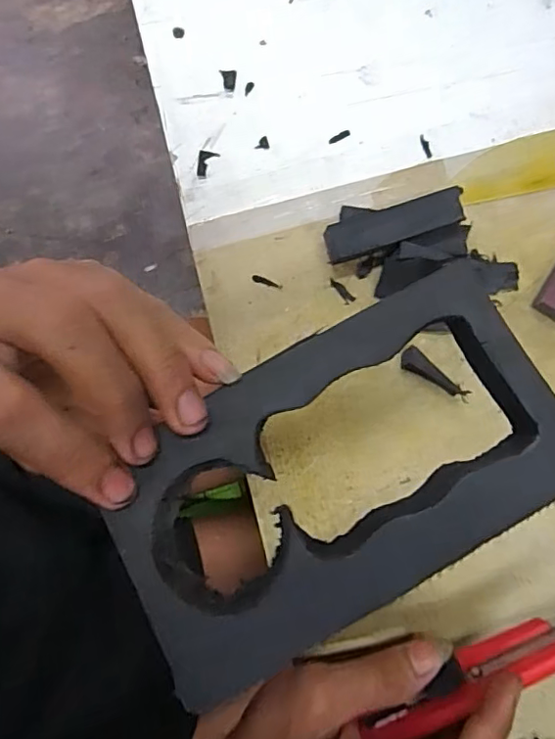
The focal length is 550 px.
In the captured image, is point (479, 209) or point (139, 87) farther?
point (139, 87)

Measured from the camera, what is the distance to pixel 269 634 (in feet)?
0.56

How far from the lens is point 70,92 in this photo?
1097 millimetres

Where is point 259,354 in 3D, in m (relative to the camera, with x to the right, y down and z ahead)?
(-0.011, -0.012, 0.349)

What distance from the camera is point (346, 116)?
1.189 ft

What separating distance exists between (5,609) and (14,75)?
3.772ft

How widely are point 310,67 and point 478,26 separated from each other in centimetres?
12.3

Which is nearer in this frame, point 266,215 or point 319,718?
point 319,718

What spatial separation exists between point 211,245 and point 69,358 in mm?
219

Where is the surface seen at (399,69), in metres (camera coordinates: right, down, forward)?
(0.086, -0.212, 0.363)

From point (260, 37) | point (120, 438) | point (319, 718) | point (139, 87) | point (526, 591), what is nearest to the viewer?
point (120, 438)

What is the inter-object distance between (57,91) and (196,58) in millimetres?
917

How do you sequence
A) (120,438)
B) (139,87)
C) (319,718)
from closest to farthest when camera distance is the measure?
(120,438) → (319,718) → (139,87)

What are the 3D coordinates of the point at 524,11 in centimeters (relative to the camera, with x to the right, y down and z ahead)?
(17.6, -25.7, 36.4)

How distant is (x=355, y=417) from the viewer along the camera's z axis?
345mm

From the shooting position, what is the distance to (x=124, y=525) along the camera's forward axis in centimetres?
17.5

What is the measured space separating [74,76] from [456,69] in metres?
1.01

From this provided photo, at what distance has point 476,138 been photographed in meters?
0.36

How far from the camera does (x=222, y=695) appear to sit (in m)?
0.17

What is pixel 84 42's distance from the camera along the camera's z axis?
1103 millimetres

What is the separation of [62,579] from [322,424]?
21.2 centimetres

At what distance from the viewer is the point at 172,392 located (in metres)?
0.17
